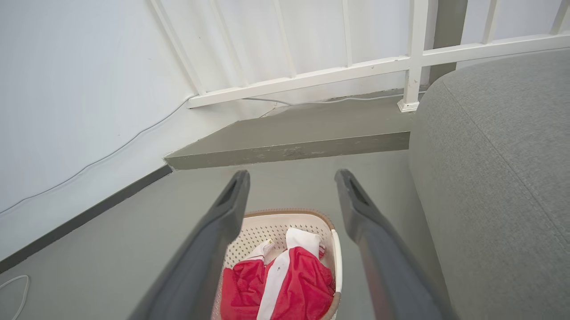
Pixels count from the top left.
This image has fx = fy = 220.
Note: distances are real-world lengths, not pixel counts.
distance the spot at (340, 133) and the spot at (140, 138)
About 78.1cm apart.
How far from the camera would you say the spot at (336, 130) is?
The spot at (336, 130) sits about 78.2cm away.
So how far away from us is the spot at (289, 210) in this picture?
It's 47.3cm away.
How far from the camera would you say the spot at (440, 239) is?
Around 34.8cm.
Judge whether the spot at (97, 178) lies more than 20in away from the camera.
yes
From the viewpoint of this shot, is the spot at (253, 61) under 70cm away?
no
